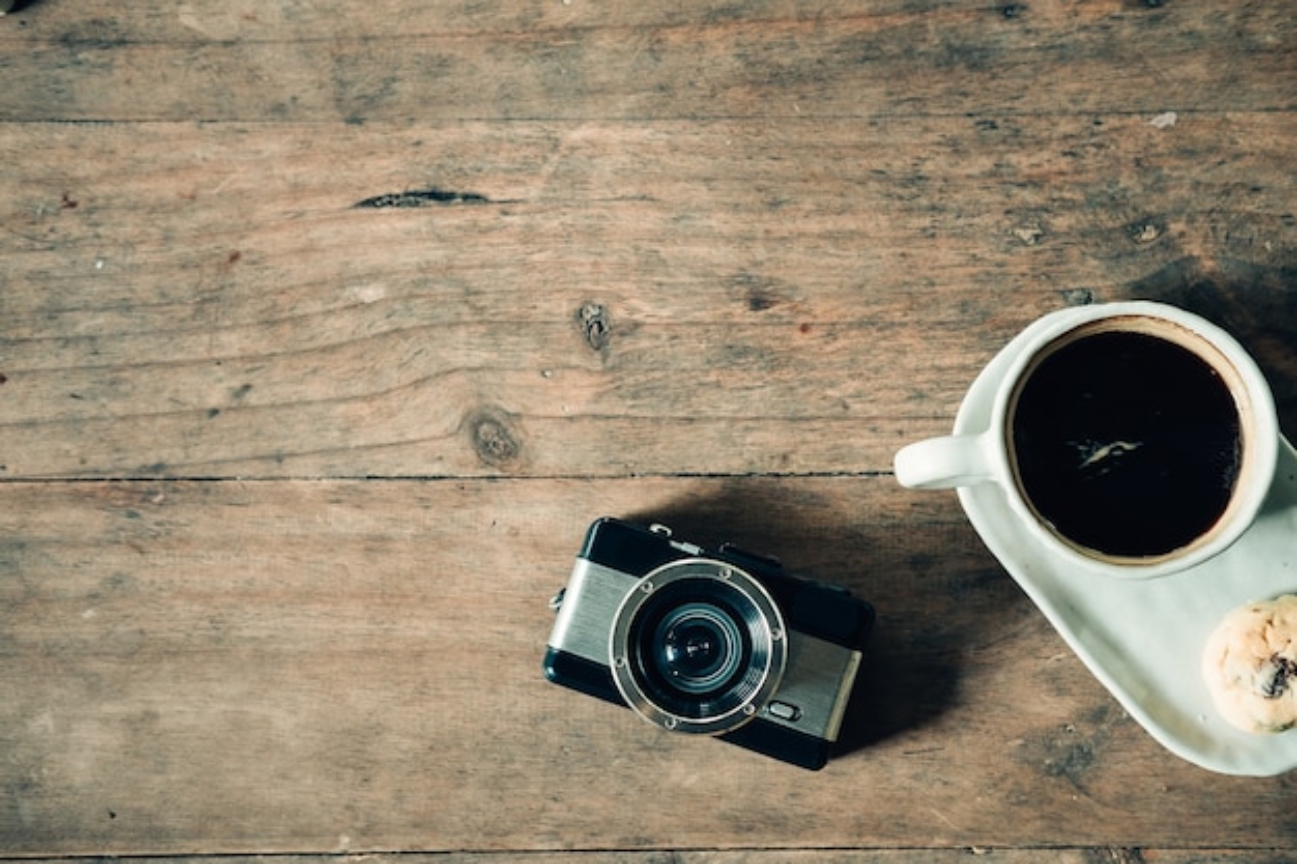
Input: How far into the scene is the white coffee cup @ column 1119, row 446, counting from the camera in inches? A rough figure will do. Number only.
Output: 23
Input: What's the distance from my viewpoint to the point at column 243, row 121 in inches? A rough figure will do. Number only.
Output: 26
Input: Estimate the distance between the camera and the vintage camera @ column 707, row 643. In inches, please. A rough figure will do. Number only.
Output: 24
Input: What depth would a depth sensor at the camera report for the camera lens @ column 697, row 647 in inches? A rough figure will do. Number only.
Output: 24
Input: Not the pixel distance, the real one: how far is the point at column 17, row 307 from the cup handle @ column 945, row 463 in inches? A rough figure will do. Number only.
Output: 12
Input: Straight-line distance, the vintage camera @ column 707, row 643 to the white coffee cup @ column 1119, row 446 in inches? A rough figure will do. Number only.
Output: 6
